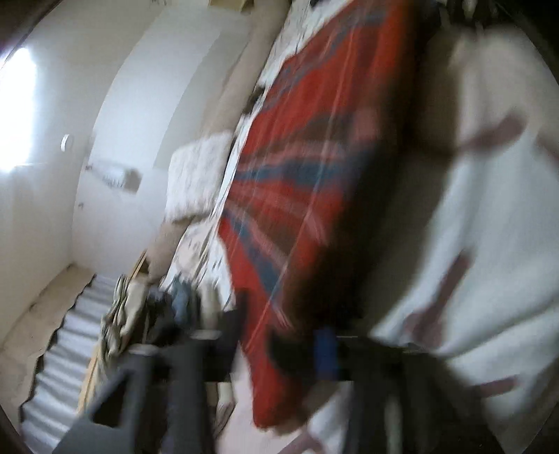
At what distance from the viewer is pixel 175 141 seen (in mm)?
1160

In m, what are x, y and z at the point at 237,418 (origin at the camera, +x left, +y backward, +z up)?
(0.038, -0.154, -0.181)

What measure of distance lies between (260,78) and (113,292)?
1563 mm

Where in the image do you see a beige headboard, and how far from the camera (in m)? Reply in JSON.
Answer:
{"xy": [230, 83], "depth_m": 0.916}

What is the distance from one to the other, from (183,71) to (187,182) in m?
0.933

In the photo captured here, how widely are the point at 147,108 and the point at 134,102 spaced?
0.379ft

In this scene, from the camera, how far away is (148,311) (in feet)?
0.891

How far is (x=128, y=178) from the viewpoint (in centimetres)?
104.9

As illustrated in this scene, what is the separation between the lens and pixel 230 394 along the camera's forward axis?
6.84 inches

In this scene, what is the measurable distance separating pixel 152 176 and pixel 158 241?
484mm

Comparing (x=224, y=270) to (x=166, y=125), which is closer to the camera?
(x=224, y=270)

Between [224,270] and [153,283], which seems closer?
[224,270]

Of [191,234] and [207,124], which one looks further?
[207,124]

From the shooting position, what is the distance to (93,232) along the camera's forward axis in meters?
1.094

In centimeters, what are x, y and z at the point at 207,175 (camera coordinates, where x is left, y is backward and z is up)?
(27.9, -80.9, 24.8)

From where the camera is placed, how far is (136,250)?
4.121 feet

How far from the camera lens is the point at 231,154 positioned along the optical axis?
810mm

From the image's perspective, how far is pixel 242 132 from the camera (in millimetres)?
710

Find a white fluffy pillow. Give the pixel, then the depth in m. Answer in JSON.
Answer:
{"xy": [199, 177], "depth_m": 0.818}
